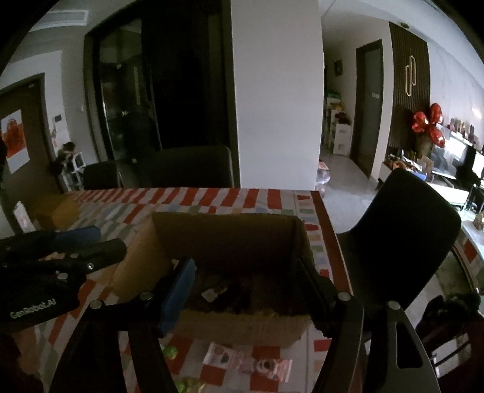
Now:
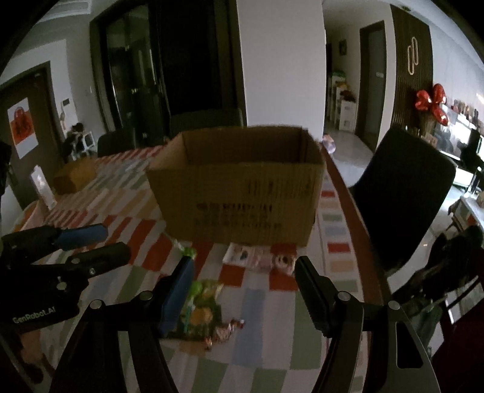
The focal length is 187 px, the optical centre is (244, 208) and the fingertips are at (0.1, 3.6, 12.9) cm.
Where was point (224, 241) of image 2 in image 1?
[205, 338]
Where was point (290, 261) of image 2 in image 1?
[272, 365]
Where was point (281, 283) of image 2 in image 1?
[262, 384]
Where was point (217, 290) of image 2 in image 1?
[199, 389]
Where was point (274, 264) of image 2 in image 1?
[255, 369]
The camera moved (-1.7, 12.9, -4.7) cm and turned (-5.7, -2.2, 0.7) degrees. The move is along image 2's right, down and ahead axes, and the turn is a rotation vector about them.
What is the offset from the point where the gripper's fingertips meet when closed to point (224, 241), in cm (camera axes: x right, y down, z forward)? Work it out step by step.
Same point in image 1: (205, 338)
Lens distortion: too large to triangulate
Depth ≈ 30.2 cm
Right of the camera ≈ -3.3 cm
Down from the camera ≈ 5.5 cm
Offset = (right, down, depth) − fingertips = (-3.3, 5.5, 30.2) − (0.1, 3.6, 12.9) = (-3.4, 1.9, 17.3) cm
Is that point where the fingertips would close? no
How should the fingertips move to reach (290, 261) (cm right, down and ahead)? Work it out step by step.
Same point in image 1: (272, 365)
Lens distortion: too large to triangulate
Depth ≈ 26.3 cm
Right of the camera ≈ 6.8 cm
Down from the camera ≈ 7.8 cm
Offset = (right, down, depth) − fingertips = (6.8, 7.8, 26.3) − (0.1, 3.6, 12.9) = (6.7, 4.2, 13.4) cm
Is that point where the fingertips would close? no
